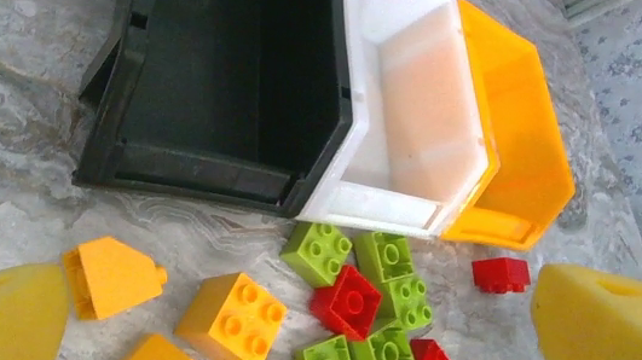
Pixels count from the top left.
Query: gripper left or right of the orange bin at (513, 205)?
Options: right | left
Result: left
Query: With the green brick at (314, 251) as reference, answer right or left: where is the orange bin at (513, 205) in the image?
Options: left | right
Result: right
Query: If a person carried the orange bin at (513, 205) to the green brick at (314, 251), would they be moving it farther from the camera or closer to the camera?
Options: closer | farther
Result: closer
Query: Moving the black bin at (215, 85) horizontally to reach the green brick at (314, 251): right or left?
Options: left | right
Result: right
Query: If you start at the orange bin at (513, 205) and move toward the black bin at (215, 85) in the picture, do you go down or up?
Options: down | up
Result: up
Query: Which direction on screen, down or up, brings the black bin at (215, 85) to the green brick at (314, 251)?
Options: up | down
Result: down
